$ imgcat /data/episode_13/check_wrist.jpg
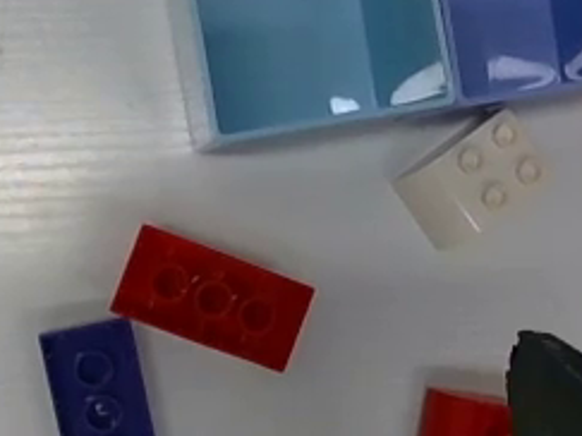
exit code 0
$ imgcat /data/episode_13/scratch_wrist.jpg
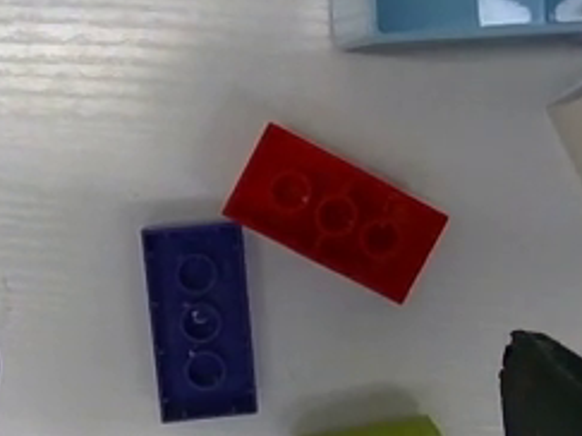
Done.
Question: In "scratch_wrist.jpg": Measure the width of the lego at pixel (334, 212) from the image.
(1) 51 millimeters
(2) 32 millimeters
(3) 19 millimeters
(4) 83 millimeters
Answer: (2) 32 millimeters

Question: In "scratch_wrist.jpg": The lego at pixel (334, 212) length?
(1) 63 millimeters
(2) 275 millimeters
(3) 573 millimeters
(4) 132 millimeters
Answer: (1) 63 millimeters

